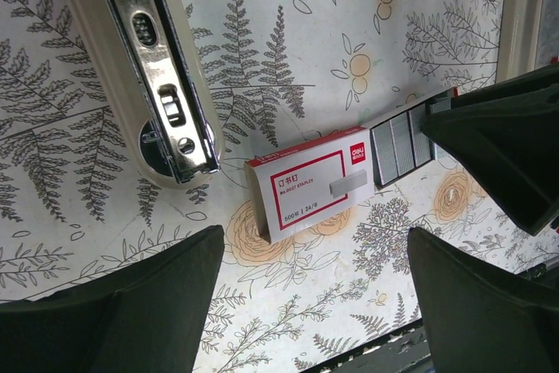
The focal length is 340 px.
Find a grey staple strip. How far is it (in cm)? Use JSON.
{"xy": [349, 183], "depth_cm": 17.5}
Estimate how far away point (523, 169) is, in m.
0.148
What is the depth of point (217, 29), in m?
0.133
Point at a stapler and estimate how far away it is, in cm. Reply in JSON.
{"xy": [134, 31], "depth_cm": 9.8}
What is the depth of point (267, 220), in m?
0.147
